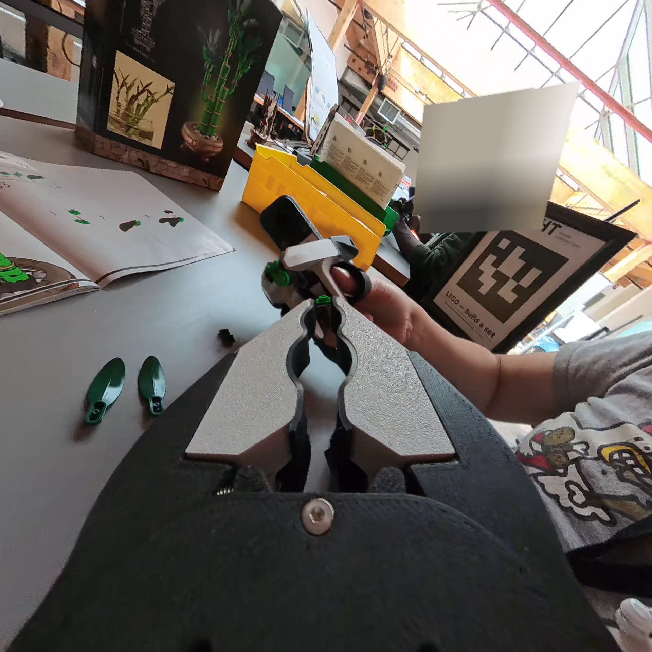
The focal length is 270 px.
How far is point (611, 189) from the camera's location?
469.4cm

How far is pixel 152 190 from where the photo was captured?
14.72 inches

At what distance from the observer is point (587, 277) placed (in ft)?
1.50

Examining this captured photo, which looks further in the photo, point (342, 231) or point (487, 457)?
point (342, 231)

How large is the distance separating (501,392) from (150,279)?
0.43 m

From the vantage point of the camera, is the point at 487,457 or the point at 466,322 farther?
the point at 466,322

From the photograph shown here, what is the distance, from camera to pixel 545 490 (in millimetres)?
214

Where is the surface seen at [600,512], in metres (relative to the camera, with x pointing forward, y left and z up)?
(0.184, -0.185, -0.126)

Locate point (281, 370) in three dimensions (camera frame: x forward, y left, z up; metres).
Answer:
(0.088, 0.014, -0.015)

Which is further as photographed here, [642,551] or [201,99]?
[201,99]

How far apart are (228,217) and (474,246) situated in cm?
54.0

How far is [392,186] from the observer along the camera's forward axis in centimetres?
74.2

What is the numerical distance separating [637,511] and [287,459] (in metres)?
0.24

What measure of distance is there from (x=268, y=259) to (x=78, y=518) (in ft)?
1.17

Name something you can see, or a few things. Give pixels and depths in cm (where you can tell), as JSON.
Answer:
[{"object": "marker sign", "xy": [504, 275], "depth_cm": 57.0}, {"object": "grey table", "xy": [159, 310], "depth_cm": 23.6}, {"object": "open instruction booklet", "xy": [106, 218], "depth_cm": 27.9}, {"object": "yellow bin", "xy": [310, 208]}]

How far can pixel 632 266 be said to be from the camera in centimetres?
485.9

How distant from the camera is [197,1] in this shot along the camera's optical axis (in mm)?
317

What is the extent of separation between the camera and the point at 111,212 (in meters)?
0.29
